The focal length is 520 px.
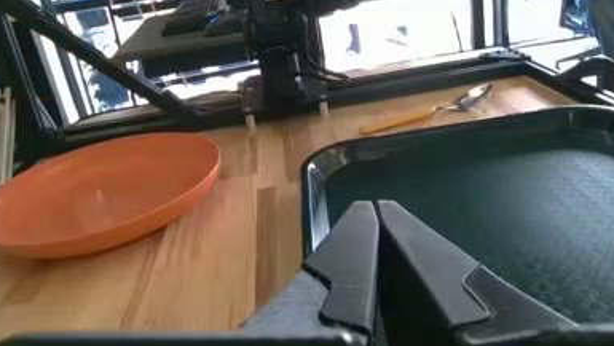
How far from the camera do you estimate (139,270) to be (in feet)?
1.48

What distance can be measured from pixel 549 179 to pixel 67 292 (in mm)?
431

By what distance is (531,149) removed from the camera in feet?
1.76

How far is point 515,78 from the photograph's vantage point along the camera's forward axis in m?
0.76

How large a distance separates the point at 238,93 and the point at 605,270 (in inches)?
23.95

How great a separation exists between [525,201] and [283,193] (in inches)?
9.19

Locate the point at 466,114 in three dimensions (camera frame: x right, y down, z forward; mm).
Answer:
(206, -77, 659)

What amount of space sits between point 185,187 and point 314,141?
0.17 m

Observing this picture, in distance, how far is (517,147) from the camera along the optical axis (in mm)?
546

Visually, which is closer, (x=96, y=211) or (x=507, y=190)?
(x=507, y=190)

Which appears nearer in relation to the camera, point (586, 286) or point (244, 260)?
point (586, 286)

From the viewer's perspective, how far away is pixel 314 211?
47.3 cm

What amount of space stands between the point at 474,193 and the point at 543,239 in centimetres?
9.1

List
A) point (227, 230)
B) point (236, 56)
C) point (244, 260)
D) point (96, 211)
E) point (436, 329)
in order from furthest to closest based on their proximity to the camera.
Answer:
point (236, 56) > point (96, 211) > point (227, 230) > point (244, 260) > point (436, 329)

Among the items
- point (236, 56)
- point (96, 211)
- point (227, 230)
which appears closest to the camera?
point (227, 230)

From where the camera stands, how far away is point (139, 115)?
2.579ft

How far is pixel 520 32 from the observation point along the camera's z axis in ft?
10.26

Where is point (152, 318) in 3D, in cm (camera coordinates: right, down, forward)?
(-11.3, 10.5, 39.1)

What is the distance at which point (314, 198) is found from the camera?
49.5 centimetres

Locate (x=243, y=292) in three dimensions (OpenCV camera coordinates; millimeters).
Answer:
(-48, 89, 400)

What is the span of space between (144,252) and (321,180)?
7.28 inches

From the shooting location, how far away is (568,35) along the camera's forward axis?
117.65 inches

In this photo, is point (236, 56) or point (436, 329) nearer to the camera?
point (436, 329)
